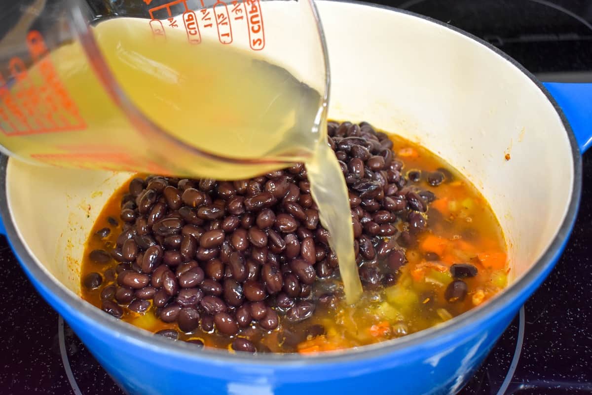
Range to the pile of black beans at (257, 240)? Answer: Its depth is about 14.2 inches.
